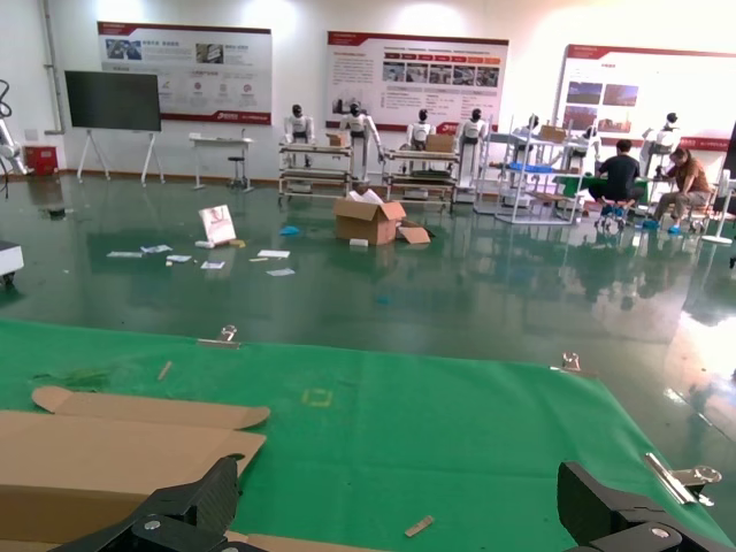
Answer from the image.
- farther object (the point at x=66, y=50 | the point at x=612, y=357): the point at x=66, y=50
- farther one between the point at x=453, y=48 and the point at x=413, y=396: the point at x=453, y=48
- lens-to-point at x=96, y=122 distance: 20.9 feet
- depth reading for the point at x=618, y=175: 17.3 feet
- estimated 3D distance, the point at x=413, y=396 to the point at x=453, y=48: 20.9 feet
